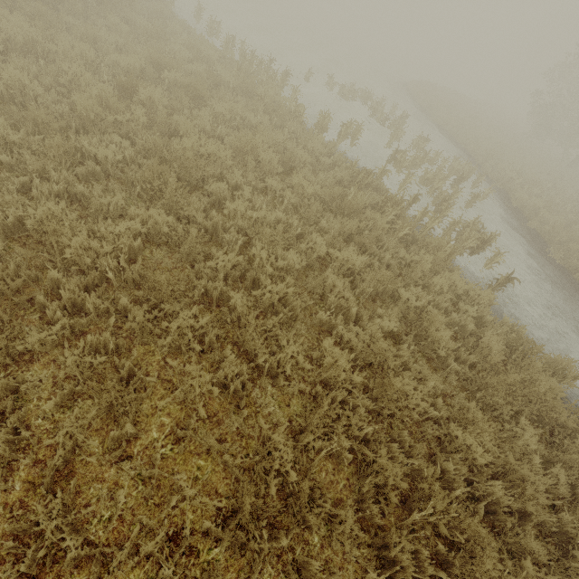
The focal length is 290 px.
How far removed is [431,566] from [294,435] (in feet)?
6.20

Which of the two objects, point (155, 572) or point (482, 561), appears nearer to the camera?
point (155, 572)

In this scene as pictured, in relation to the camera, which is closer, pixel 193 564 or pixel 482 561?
pixel 193 564

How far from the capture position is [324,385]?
3883 mm

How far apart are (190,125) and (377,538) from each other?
7054 millimetres

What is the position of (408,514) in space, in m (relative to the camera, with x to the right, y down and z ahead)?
(1.34, 2.52, 3.25)

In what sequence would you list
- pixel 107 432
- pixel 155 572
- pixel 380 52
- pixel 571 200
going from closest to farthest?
pixel 155 572, pixel 107 432, pixel 571 200, pixel 380 52

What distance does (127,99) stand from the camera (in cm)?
623

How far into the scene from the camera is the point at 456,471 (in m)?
3.48

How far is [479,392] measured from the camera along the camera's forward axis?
4.39m

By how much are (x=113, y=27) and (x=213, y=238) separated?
800 cm

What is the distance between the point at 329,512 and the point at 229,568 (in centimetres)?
98

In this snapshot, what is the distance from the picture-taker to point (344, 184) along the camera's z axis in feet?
24.2

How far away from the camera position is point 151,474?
8.51 ft

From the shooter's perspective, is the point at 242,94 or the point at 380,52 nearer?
the point at 242,94

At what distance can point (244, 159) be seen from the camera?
6410mm

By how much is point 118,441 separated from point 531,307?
954 centimetres

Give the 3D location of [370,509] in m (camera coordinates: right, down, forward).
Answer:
(0.82, 2.24, 2.95)

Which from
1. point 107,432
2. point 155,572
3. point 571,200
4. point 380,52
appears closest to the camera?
point 155,572

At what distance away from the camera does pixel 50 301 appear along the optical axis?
3301 millimetres

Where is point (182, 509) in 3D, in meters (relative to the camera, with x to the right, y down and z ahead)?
(-0.96, 1.97, 2.59)

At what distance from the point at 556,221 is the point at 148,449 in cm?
1589
